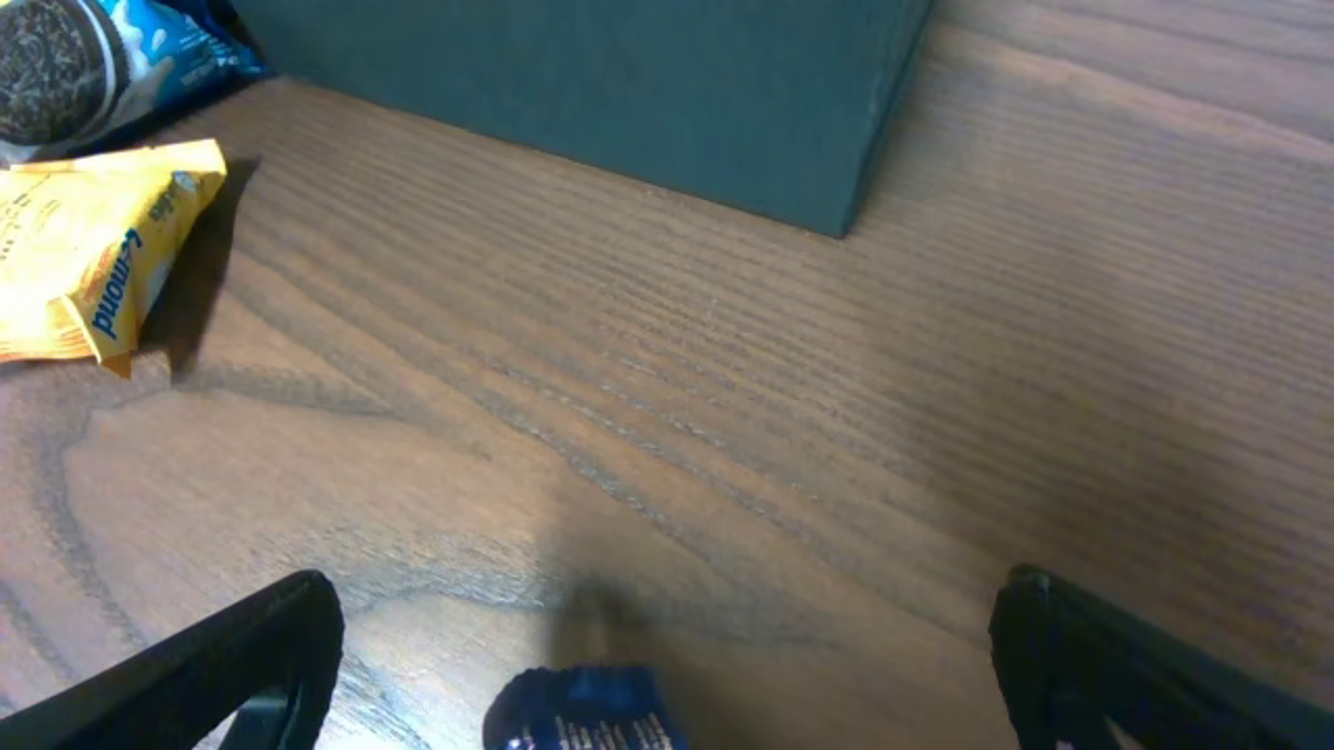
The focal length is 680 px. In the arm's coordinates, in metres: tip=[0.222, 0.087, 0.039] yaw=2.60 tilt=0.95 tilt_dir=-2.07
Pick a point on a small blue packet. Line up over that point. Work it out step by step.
Small blue packet: at (586, 707)
Spot straight below the gripper: (677, 663)
Offset right in the picture ~ -0.015 m
Offset up in the picture ~ -0.010 m
Picture right, in the arm's axes = (cos(yaw), sin(yaw)) = (cos(2.60), sin(2.60)) = (-0.857, 0.516)
Picture up, in the arm's axes = (-sin(yaw), cos(yaw)) = (-0.516, -0.857)
Move = offset right * picture right + offset up * picture up = -0.015 * (-0.857, 0.516) + (-0.010) * (-0.516, -0.857) = (0.018, 0.001) m
Target = tip + move = (0.222, 0.087) + (0.018, 0.001) = (0.240, 0.088) m
Length of the move = sqrt(0.018**2 + 0.001**2) = 0.018 m
Lined up before moving (within 0.02 m)? 0.018 < 0.02, so yes
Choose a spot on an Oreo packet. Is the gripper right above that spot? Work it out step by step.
Oreo packet: at (109, 61)
Spot straight below the gripper: (677, 663)
Offset right in the picture ~ -0.168 m
Offset up in the picture ~ 0.163 m
Picture right, in the arm's axes = (cos(yaw), sin(yaw)) = (cos(2.60), sin(2.60)) = (-0.857, 0.516)
Picture up, in the arm's axes = (-sin(yaw), cos(yaw)) = (-0.516, -0.857)
Move = offset right * picture right + offset up * picture up = -0.168 * (-0.857, 0.516) + 0.163 * (-0.516, -0.857) = (0.060, -0.226) m
Target = tip + move = (0.222, 0.087) + (0.060, -0.226) = (0.282, -0.139) m
Length of the move = sqrt(0.060**2 + (-0.226)**2) = 0.234 m
Lined up (within 0.02 m)? 0.234 >= 0.02, so no
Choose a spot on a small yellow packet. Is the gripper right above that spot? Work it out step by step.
Small yellow packet: at (99, 211)
Spot straight below the gripper: (677, 663)
Offset right in the picture ~ -0.150 m
Offset up in the picture ~ 0.106 m
Picture right, in the arm's axes = (cos(yaw), sin(yaw)) = (cos(2.60), sin(2.60)) = (-0.857, 0.516)
Picture up, in the arm's axes = (-sin(yaw), cos(yaw)) = (-0.516, -0.857)
Move = offset right * picture right + offset up * picture up = -0.150 * (-0.857, 0.516) + 0.106 * (-0.516, -0.857) = (0.074, -0.168) m
Target = tip + move = (0.222, 0.087) + (0.074, -0.168) = (0.296, -0.081) m
Length of the move = sqrt(0.074**2 + (-0.168)**2) = 0.184 m
Lined up (within 0.02 m)? 0.184 >= 0.02, so no
